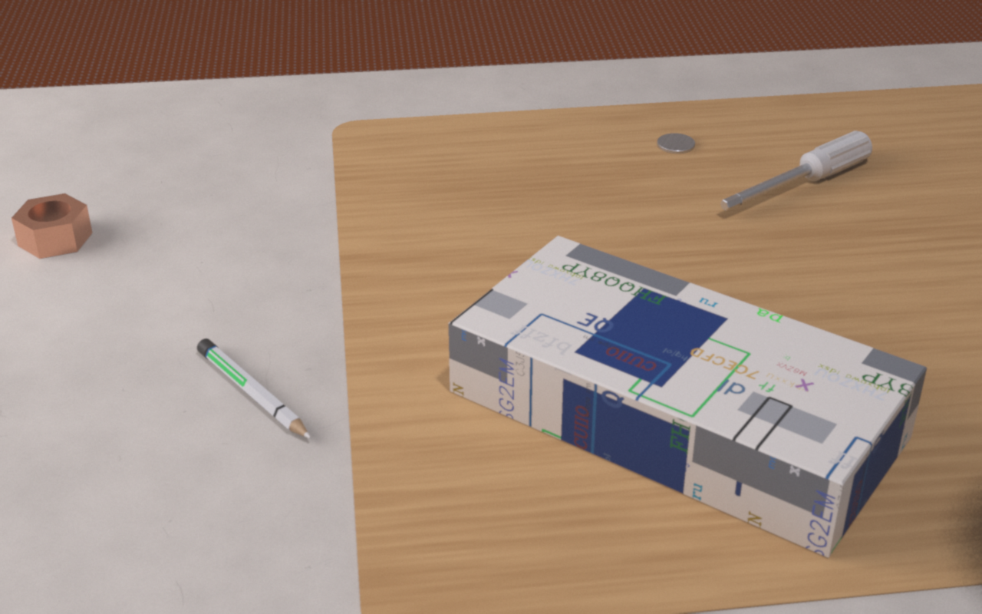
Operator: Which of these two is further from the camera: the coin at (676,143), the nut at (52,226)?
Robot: coin
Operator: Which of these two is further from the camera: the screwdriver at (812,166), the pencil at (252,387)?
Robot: screwdriver
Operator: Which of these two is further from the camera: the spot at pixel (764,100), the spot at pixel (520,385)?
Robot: spot at pixel (764,100)
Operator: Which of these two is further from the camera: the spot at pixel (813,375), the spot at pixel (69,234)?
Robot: spot at pixel (69,234)
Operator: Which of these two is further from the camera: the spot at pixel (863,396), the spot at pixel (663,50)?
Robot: spot at pixel (663,50)
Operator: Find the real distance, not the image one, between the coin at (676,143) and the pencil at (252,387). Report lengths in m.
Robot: 0.31
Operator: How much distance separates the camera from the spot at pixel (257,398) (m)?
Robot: 0.57
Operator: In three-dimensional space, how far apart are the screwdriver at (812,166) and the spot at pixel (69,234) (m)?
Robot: 0.39
